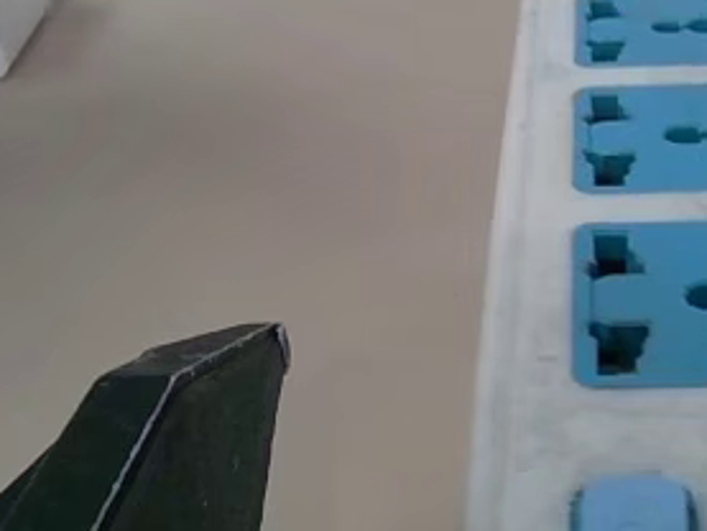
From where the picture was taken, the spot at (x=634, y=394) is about 4.4 in away.
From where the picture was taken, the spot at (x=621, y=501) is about 3.8 in away.
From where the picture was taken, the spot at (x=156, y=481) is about 2.8 in away.
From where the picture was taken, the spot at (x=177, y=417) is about 3.0 in away.
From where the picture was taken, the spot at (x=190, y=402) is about 3.1 in away.
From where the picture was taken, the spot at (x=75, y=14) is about 12.8 in away.
